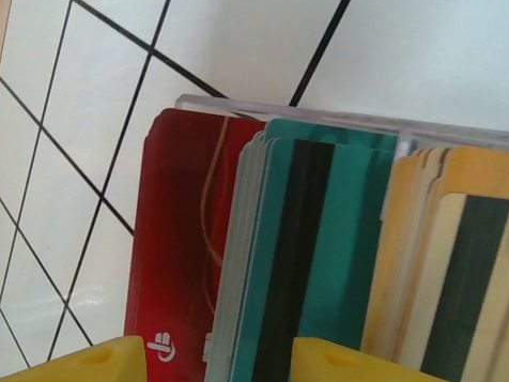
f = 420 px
Does the extended centerline of the gripper come within 0.034 metres of the red credit card? Answer in JSON.
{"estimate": true}
Along the approach axis only, how far from the fingertips to the red credit card in m? A rough figure will do. Answer in JSON.
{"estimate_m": 0.04}
